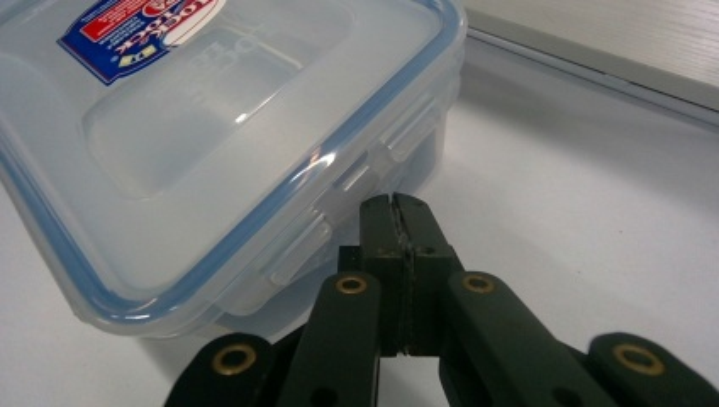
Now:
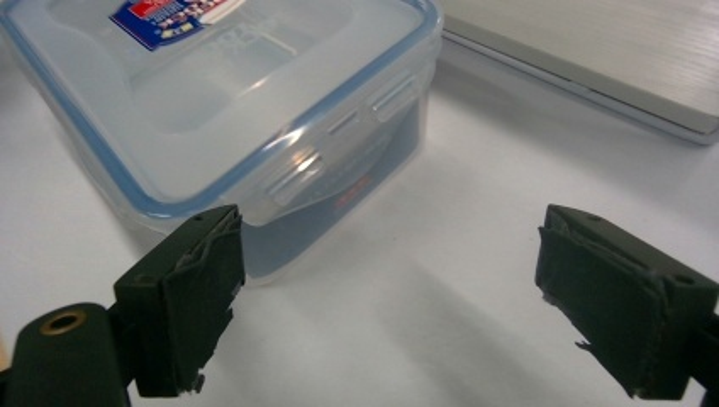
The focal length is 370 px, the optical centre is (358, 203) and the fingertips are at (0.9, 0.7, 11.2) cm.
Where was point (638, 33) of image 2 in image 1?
[683, 10]
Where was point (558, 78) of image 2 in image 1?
[591, 71]
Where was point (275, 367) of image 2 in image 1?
out of view
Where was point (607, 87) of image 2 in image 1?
[653, 79]
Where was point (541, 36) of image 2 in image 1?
[568, 23]
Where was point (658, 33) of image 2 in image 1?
[706, 10]
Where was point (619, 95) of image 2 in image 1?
[667, 88]
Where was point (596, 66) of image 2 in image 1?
[637, 56]
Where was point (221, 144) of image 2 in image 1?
[206, 201]
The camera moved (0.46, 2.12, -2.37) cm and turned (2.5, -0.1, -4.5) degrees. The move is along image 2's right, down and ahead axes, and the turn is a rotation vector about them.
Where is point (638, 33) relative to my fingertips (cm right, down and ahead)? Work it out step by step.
In image 1: (683, 10)
Lens distortion: small
Without the rotation = (683, 10) rotated by (-2.5, 0.1, 4.5) degrees = (691, 55)
Disparity in x = 691 − 638 = 53 px
Pixels from centre = 691 − 358 = 333 px
Depth = (focal length × move right − pixels from centre × move ahead) / disparity = (370 × 0.46 − 333 × (-2.37)) / 53 = (170.2 − (-789.21)) / 53 = 959.41 / 53 = 18.1 cm
Right of the camera = (x − centre x) × depth / focal length = (638 − 358) × 18.1 / 370 = 13.7 cm
Down from the camera = (y − centre y) × depth / focal length = (33 − 203) × 18.1 / 370 = -8.3 cm
From the fingertips = (right, down, depth) − fingertips = (13.7, -8.3, 18.1) − (0.9, 0.7, 11.2) = (12.8, -9.0, 6.9) cm
Would closing now pinch that exact spot? no
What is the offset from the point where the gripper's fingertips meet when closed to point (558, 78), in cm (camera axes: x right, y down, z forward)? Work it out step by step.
In image 1: (591, 71)
Lens distortion: small
Without the rotation = (591, 71) rotated by (-2.5, 0.1, 4.5) degrees = (598, 107)
Disparity in x = 598 − 558 = 40 px
Pixels from centre = 598 − 358 = 240 px
Depth = (focal length × move right − pixels from centre × move ahead) / disparity = (370 × 0.46 − 240 × (-2.37)) / 40 = (170.2 − (-568.8)) / 40 = 739 / 40 = 18.5 cm
Right of the camera = (x − centre x) × depth / focal length = (558 − 358) × 18.5 / 370 = 10.0 cm
Down from the camera = (y − centre y) × depth / focal length = (78 − 203) × 18.5 / 370 = -6.2 cm
From the fingertips = (right, down, depth) − fingertips = (10.0, -6.2, 18.5) − (0.9, 0.7, 11.2) = (9.1, -6.9, 7.3) cm
Would closing now pinch that exact spot? no
